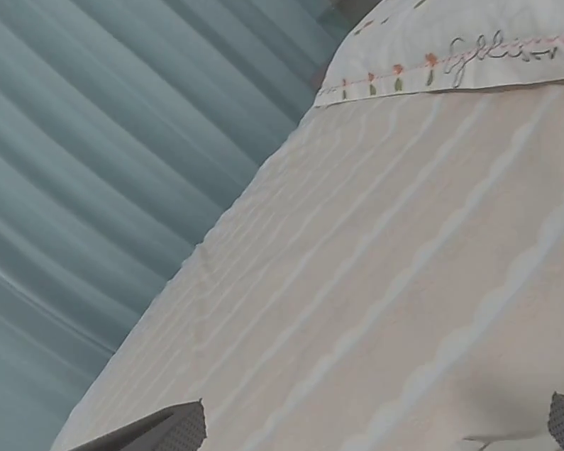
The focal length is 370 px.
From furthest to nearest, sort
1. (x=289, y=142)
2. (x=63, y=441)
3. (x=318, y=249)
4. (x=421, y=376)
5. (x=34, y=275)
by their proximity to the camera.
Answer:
(x=34, y=275), (x=63, y=441), (x=289, y=142), (x=318, y=249), (x=421, y=376)

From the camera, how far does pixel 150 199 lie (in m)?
1.320

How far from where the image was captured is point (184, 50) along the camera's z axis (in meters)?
1.210

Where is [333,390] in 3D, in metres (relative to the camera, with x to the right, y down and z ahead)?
(0.032, 0.112, 0.235)

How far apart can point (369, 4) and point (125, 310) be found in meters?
1.404

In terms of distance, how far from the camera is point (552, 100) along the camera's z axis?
220 mm

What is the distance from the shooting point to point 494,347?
6.15 inches

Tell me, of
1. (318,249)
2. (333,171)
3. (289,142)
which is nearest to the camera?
(318,249)

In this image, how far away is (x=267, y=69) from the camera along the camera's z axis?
128.3cm

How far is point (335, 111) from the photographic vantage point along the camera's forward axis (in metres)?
0.707

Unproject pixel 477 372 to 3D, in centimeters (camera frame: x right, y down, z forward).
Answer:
(9.3, 7.4, 15.6)

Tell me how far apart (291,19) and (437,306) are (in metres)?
1.330

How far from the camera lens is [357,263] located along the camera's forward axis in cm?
31.1

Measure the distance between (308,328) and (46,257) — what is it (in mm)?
1350

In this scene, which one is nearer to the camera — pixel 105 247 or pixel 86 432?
pixel 86 432

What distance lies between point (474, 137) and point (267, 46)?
116.1 centimetres

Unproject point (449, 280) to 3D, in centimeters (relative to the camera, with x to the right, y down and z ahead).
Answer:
(10.3, 3.5, 21.1)

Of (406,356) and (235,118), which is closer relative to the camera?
(406,356)

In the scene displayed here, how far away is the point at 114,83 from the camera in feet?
3.929

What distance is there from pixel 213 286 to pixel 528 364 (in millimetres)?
563

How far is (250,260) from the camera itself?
0.573 meters

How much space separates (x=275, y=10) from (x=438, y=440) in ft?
4.620

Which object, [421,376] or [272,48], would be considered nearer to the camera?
[421,376]
